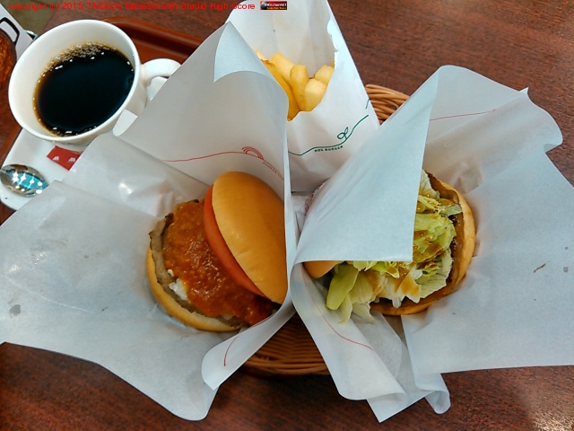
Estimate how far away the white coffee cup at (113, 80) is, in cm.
34.1
